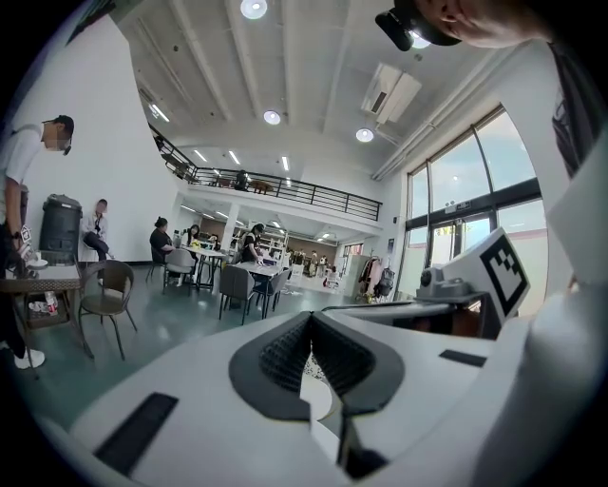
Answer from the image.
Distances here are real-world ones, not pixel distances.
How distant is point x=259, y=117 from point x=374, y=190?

Approximately 553.9 centimetres.

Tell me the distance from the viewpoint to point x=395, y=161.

393.2 centimetres.

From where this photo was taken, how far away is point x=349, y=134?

Depth: 452.6 centimetres.

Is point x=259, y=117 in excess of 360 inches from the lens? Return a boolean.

False

